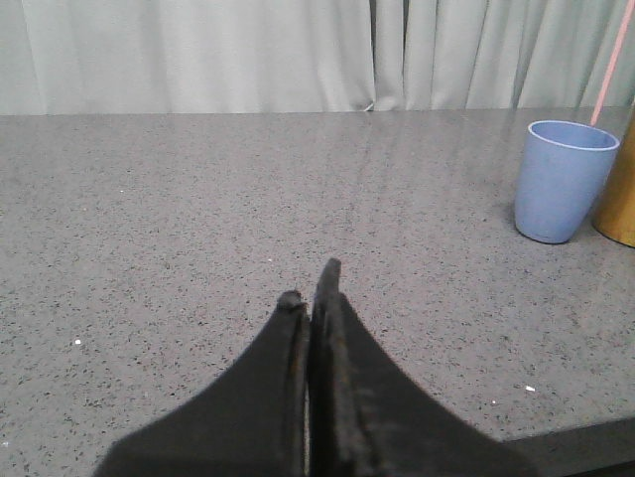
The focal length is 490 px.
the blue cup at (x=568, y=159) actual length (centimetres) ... 12.0
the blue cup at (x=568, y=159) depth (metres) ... 0.431
